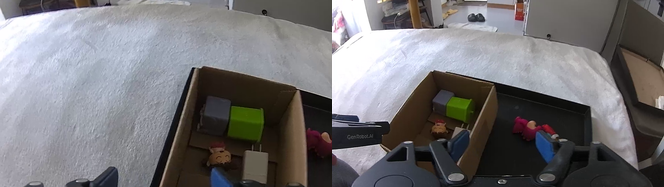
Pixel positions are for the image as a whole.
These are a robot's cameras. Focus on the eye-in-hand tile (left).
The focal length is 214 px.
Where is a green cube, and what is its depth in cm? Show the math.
Location: (246, 123)
Opposite edges: (244, 140), (248, 107)
Apparent size = sqrt((248 - 244)^2 + (140 - 107)^2) = 33 px
True size ≈ 4.6 cm
Distance from the camera = focal length * true size / apparent size = 214 * 4.6 / 33 = 29.8 cm
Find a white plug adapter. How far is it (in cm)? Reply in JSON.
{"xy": [255, 165], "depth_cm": 26.4}
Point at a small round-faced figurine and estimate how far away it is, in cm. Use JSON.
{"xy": [220, 158], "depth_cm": 27.0}
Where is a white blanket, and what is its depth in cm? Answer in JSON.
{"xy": [76, 89], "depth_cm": 41.6}
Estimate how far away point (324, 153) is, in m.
0.27
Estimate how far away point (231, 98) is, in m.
0.30
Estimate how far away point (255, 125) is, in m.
0.27
